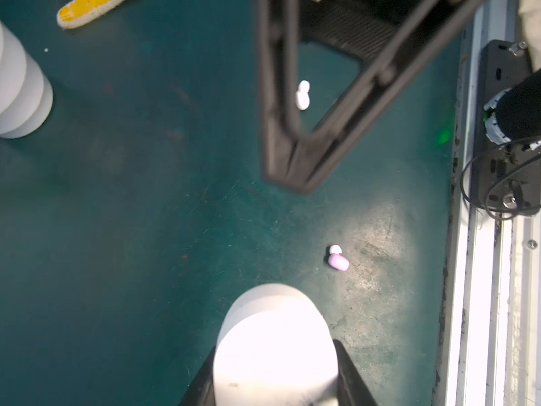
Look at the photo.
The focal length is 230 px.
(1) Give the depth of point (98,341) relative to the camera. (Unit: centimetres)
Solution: 23.3 cm
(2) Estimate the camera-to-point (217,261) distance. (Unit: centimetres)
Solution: 25.2 cm
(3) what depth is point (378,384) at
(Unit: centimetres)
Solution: 22.4 cm
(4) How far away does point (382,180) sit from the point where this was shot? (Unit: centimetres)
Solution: 27.4 cm
